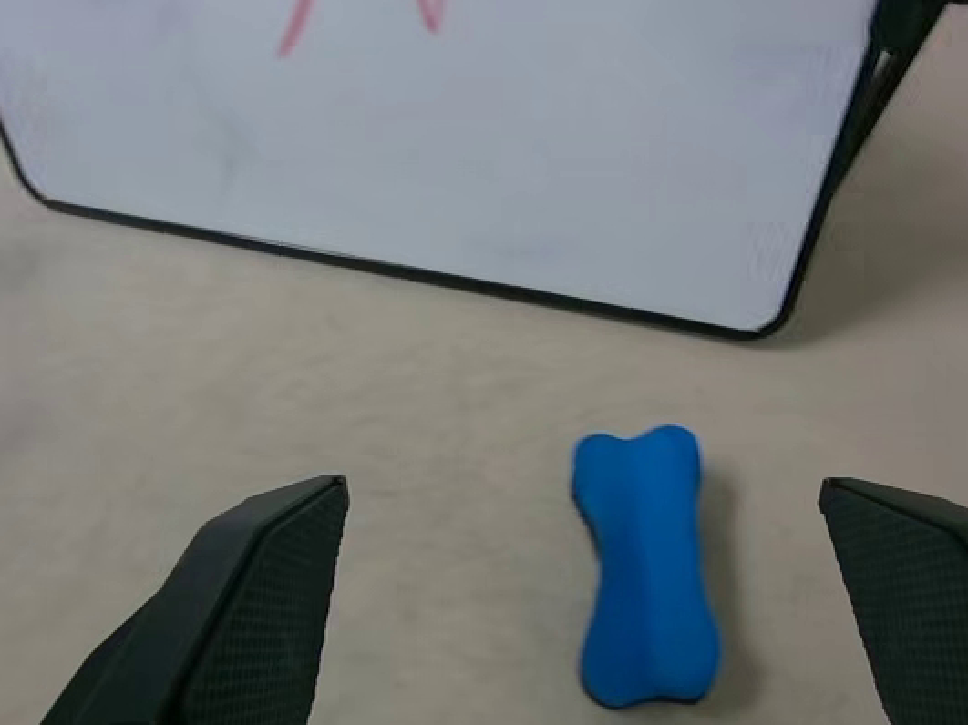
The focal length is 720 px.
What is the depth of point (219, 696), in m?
0.06
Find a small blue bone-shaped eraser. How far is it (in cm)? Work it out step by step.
Pixel: (646, 563)
Endpoints: (641, 435), (652, 702)
Size in pixels = √((652 − 641)² + (702 − 435)²) = 267 px
Real size ≈ 6.8 cm
Depth = focal length × real size / size in pixels = 720 × 6.8 / 267 = 18.3 cm
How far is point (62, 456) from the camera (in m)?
0.22
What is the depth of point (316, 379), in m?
0.23
